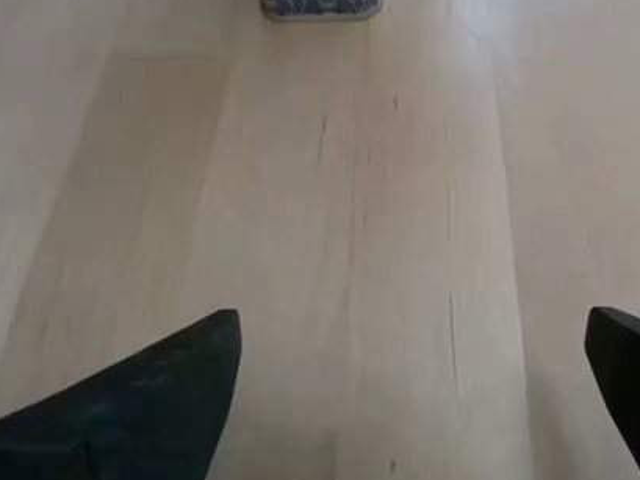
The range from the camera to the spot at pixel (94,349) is 14.6 centimeters.
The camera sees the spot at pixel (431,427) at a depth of 12.3 centimeters.
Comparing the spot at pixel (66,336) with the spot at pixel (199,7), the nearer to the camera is the spot at pixel (66,336).
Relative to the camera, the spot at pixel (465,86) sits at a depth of 17.3 centimeters.
